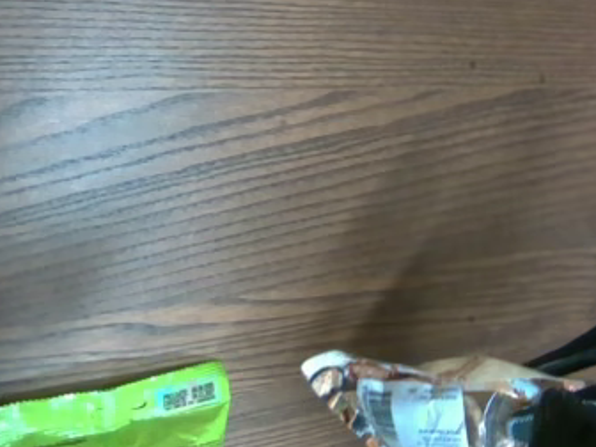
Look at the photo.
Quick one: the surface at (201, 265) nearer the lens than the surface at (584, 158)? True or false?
True.
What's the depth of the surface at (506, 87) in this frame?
Maybe 17.2 inches.
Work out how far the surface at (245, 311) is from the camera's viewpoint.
The surface at (245, 311) sits about 13.7 inches away.
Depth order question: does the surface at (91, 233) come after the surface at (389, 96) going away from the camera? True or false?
False.
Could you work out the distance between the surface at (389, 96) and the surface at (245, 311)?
It comes to 6.6 inches.
